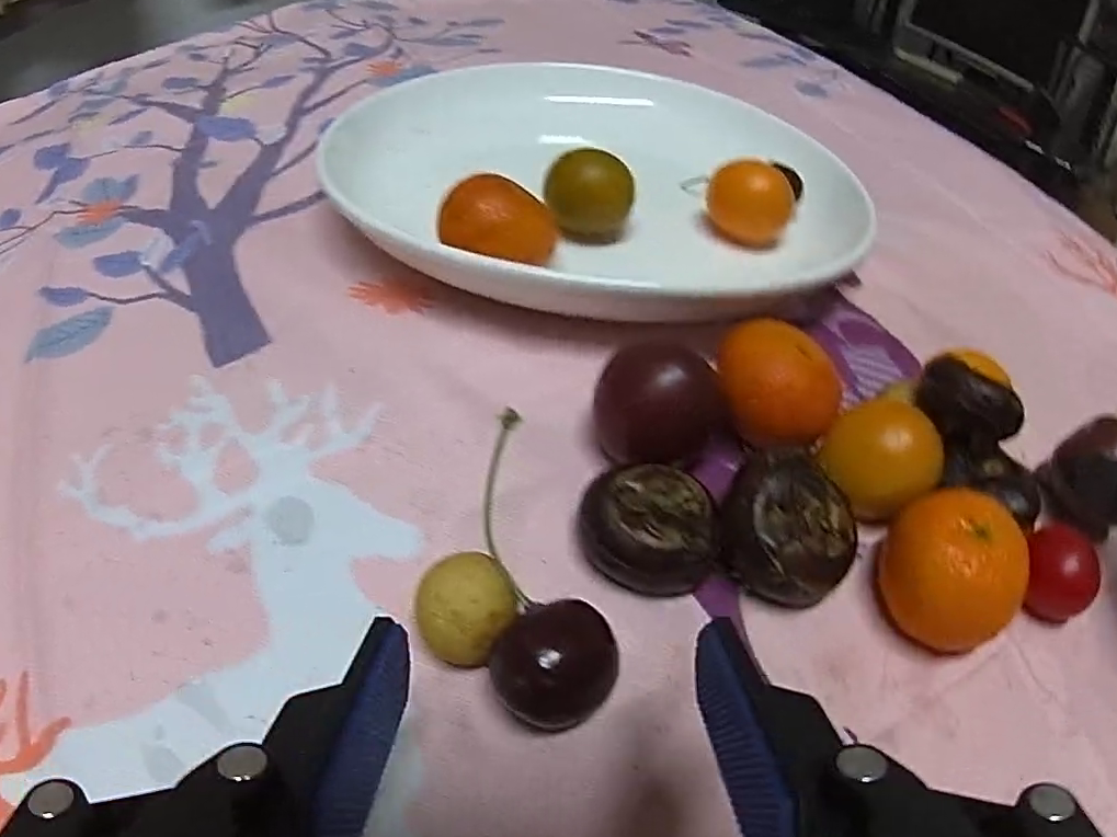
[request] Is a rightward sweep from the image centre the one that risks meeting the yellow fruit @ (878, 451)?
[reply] yes
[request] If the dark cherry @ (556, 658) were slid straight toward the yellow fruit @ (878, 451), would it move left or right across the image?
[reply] right
